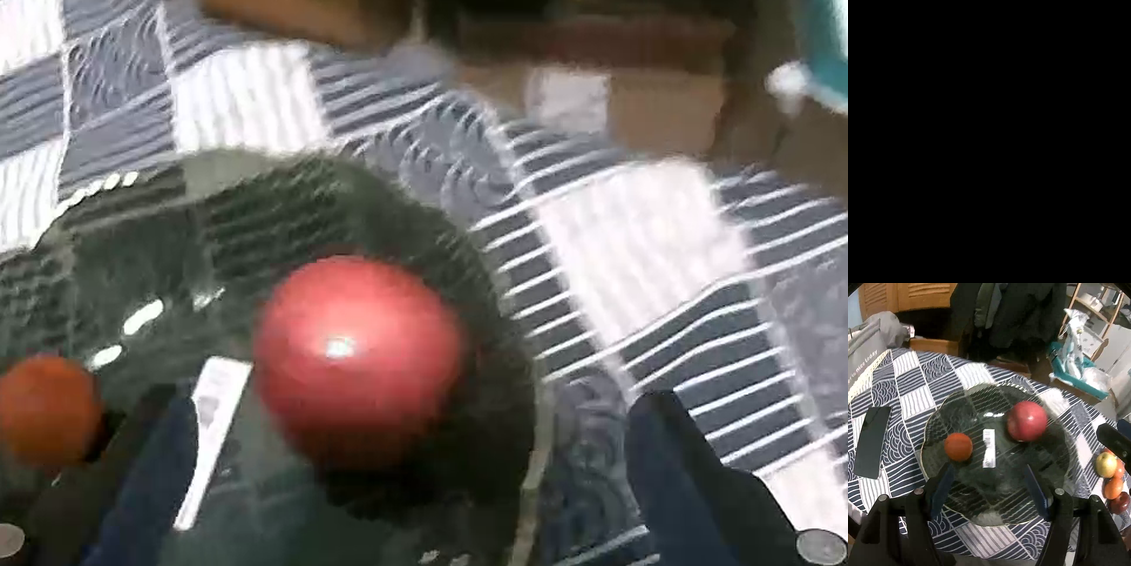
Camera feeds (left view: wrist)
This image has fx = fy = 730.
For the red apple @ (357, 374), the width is 72 mm.
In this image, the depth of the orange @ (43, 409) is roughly 237 mm.
